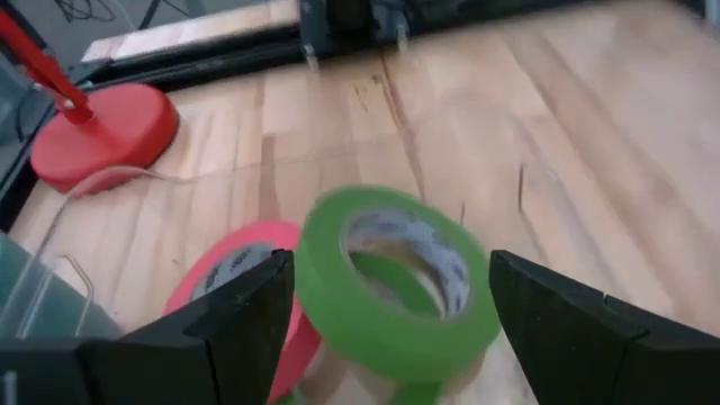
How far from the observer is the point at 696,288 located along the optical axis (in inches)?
8.82

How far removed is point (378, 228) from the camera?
0.763ft

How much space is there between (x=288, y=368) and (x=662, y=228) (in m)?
0.263

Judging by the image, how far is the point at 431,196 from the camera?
0.966 ft

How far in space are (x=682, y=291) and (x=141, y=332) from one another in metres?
0.289

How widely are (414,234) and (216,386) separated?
185 mm

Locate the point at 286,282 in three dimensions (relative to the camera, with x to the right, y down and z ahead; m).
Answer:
(-0.020, 0.020, 0.096)

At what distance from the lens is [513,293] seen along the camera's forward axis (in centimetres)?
9.3

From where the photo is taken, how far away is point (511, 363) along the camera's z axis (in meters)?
0.214

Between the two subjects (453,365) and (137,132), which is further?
(137,132)

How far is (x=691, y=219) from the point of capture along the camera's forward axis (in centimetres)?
25.1

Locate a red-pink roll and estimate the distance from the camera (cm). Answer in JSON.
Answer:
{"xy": [231, 264], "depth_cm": 24.8}

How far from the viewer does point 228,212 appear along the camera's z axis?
12.69 inches

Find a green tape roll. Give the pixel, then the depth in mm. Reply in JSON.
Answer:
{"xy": [393, 286], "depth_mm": 227}

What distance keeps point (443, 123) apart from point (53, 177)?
379 millimetres

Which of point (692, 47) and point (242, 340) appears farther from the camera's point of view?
point (692, 47)

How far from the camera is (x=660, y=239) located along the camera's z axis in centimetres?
24.6

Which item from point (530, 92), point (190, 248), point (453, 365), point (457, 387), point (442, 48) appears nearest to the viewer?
point (453, 365)

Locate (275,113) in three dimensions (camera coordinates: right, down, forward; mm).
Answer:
(-96, -102, 395)
